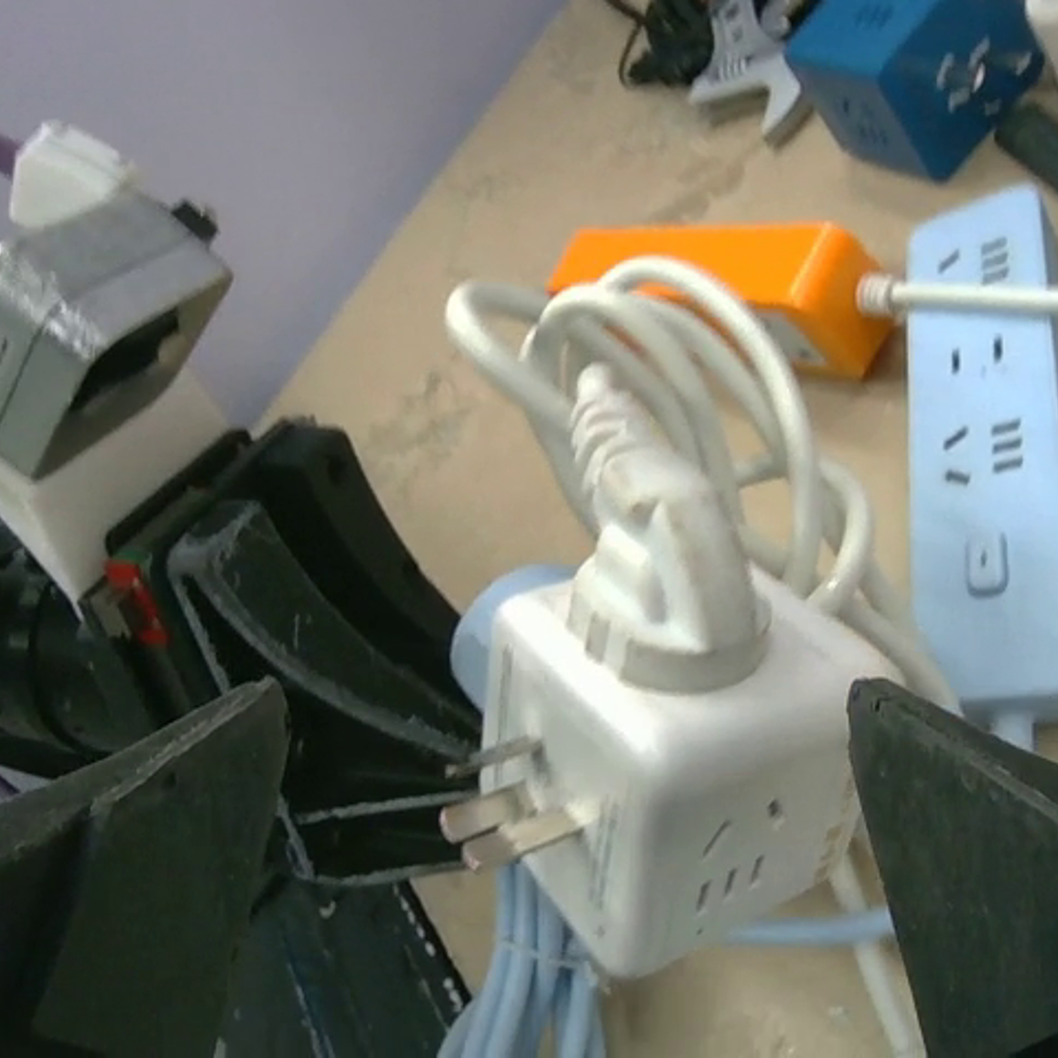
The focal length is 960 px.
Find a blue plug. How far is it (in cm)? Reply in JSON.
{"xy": [915, 67], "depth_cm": 33.2}
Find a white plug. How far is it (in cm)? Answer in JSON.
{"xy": [668, 799], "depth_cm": 15.1}
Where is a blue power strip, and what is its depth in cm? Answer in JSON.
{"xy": [1006, 607], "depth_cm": 24.9}
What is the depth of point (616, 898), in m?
0.16
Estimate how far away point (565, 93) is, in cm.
61.5
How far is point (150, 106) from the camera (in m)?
0.61
